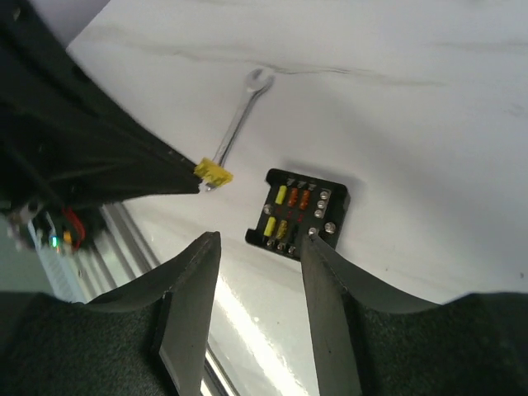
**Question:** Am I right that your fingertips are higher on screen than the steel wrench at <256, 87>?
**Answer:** no

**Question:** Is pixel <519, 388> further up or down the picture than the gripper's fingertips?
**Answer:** down

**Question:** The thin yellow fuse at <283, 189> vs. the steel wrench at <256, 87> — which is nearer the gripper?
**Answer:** the thin yellow fuse

